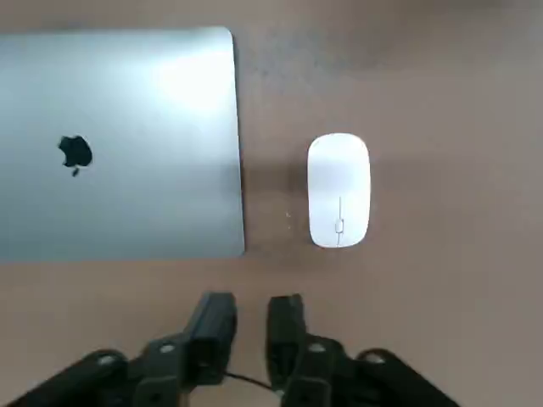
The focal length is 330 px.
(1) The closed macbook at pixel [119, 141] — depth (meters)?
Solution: 0.302 m, roughly.
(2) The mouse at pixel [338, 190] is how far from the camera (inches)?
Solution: The depth is 12.3 in.
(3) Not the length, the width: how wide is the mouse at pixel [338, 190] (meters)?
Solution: Around 0.060 m across.
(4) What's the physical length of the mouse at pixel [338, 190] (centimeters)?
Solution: That's around 11.1 cm.
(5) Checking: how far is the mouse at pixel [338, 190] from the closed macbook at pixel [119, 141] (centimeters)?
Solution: My estimate is 20.9 cm.
